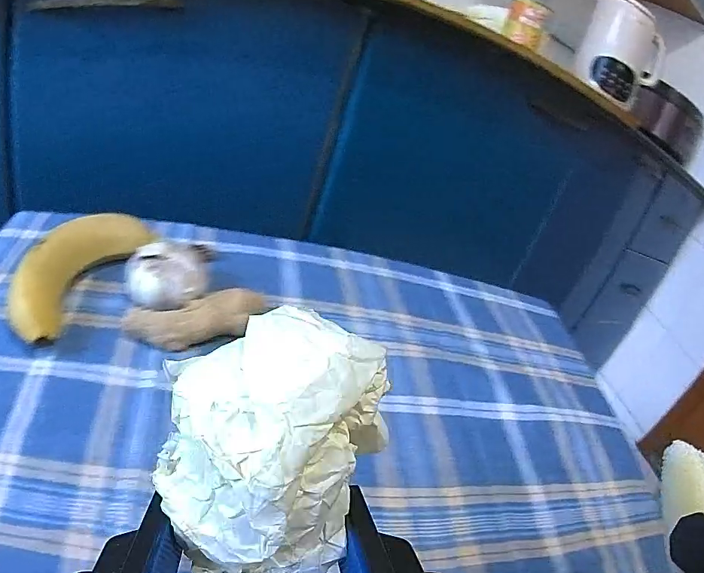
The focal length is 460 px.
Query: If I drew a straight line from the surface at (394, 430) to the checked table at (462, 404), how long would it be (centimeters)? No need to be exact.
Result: Around 6 centimeters
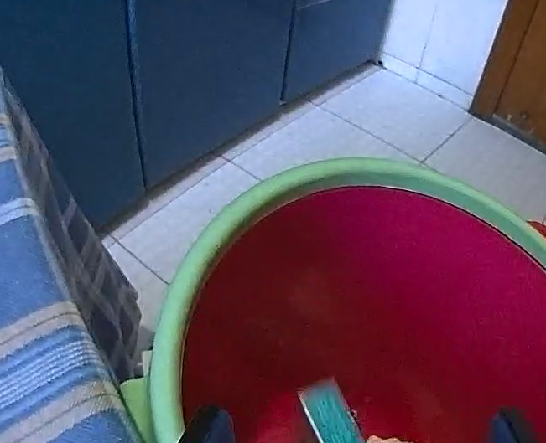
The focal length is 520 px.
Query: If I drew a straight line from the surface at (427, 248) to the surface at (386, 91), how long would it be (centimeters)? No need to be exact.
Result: Around 109 centimeters
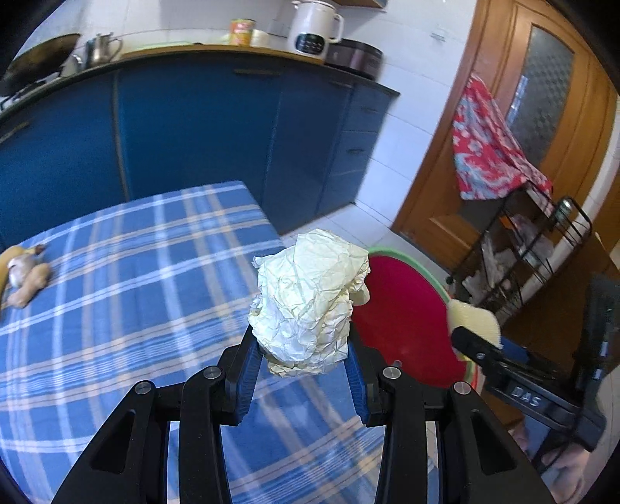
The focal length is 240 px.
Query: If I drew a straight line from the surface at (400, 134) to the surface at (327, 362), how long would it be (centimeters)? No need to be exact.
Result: Around 134 centimeters
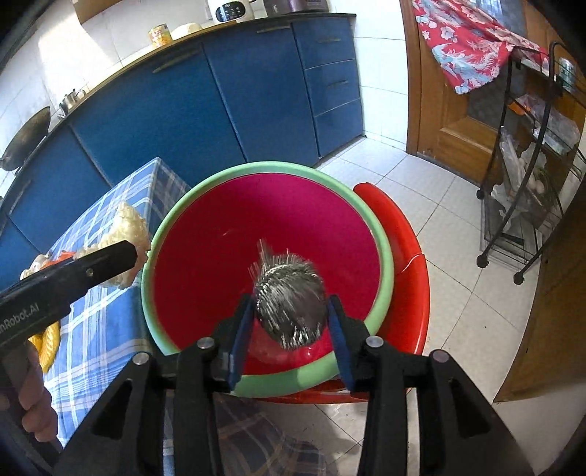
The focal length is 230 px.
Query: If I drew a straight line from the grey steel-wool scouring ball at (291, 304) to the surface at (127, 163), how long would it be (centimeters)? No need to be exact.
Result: Around 71 centimeters
